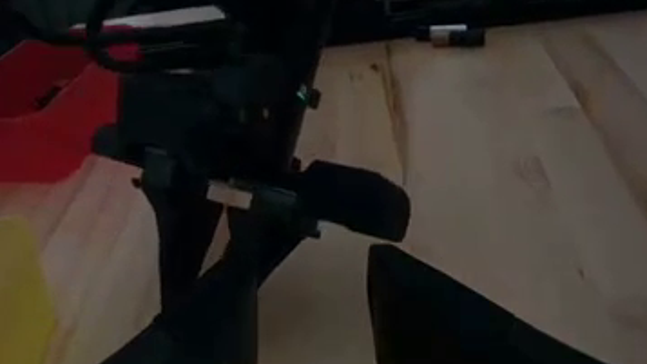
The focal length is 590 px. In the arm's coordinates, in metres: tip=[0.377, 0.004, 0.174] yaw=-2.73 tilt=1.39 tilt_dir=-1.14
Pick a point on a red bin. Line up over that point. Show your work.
Red bin: at (13, 125)
Going straight down, the gripper lands: below the image
Offset right in the image ≈ -0.224 m
Offset up in the image ≈ 0.334 m
Image right, in the arm's axes = (cos(yaw), sin(yaw)) = (cos(-2.73), sin(-2.73)) = (-0.916, -0.400)
Image up, in the arm's axes = (-sin(yaw), cos(yaw)) = (0.400, -0.916)
Move = offset right × image right + offset up × image up = -0.224 × (-0.916, -0.400) + 0.334 × (0.400, -0.916) = (0.339, -0.216) m
Target = tip + move = (0.377, 0.004) + (0.339, -0.216) = (0.716, -0.212) m
Length of the move = √(0.339² + (-0.216)²) = 0.402 m
Lined up to begin with (within 0.02 m)? 0.402 ≥ 0.02, so no
